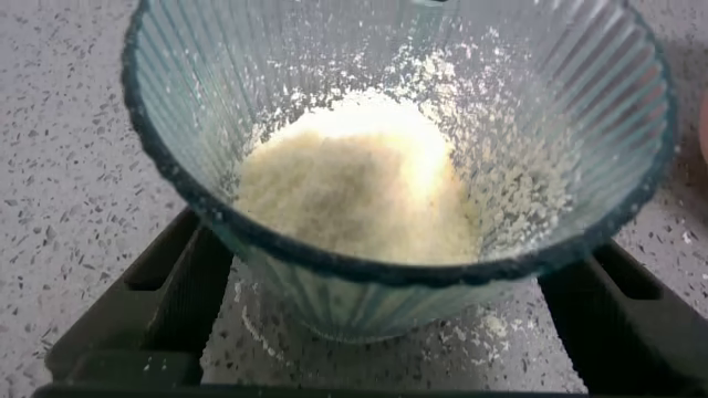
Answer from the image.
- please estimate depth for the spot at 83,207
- around 15.6 centimetres
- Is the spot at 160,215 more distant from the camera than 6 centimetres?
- yes
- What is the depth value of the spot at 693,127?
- around 19.2 centimetres
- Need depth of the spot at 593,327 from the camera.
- around 7.9 centimetres
